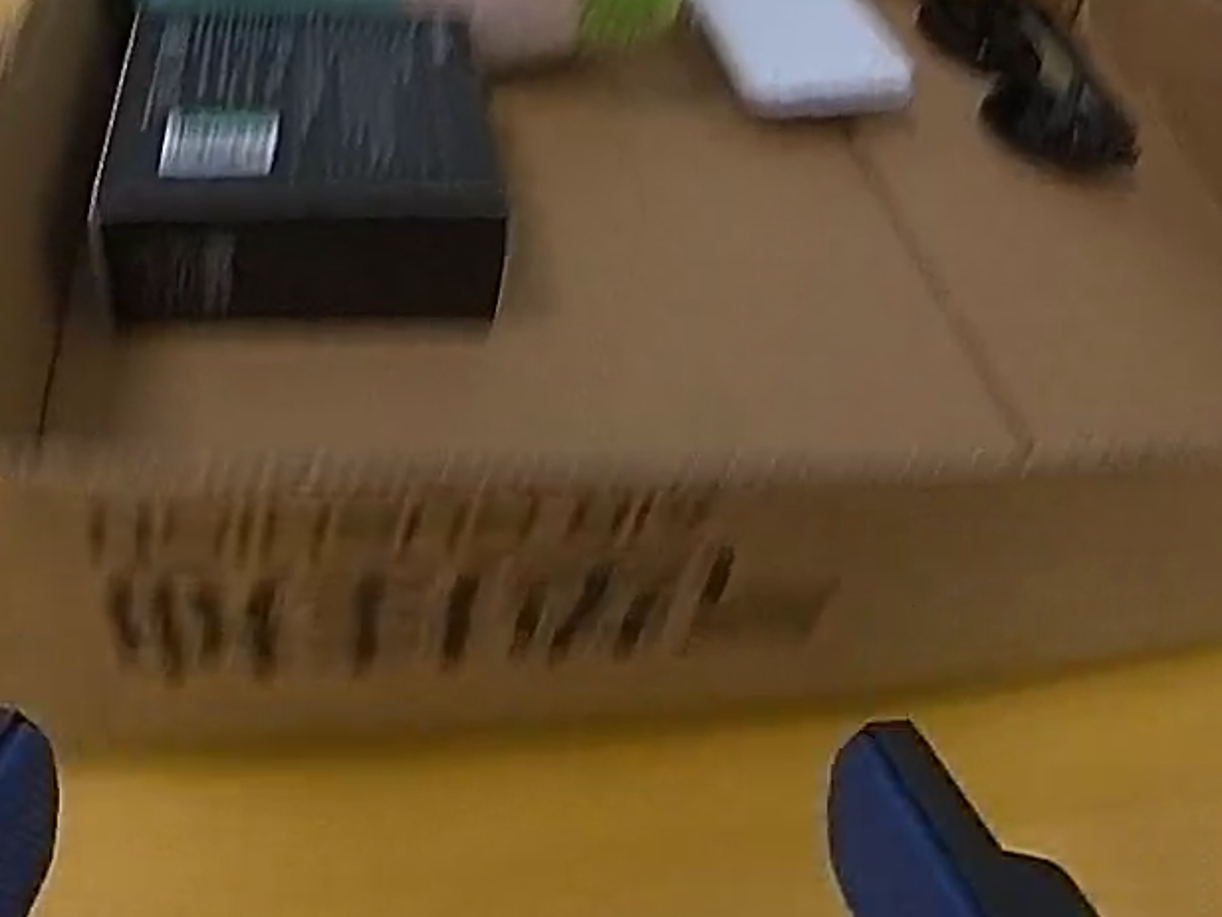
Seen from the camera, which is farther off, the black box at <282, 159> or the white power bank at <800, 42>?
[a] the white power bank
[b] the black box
a
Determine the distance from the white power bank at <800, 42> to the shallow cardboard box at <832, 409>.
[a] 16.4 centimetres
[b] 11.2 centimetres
a
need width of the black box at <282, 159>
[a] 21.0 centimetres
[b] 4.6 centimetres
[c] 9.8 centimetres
c
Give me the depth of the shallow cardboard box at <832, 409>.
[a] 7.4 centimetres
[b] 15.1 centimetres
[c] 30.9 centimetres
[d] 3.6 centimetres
c
